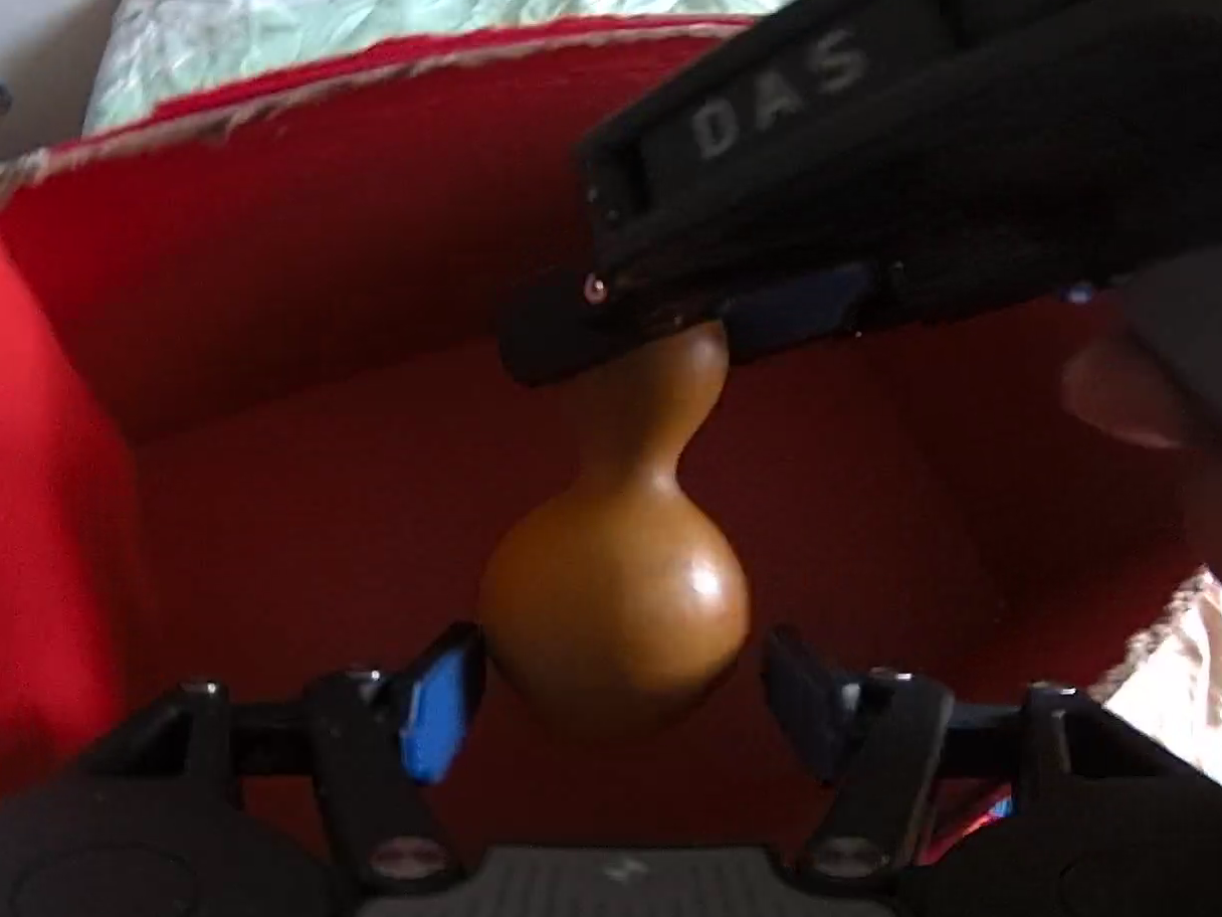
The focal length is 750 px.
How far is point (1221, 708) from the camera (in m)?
0.29
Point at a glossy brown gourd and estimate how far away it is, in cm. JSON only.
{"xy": [609, 611], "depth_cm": 12.8}
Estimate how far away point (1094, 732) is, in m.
0.08
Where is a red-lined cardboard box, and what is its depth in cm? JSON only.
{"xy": [287, 259], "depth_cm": 18.9}
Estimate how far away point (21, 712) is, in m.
0.11
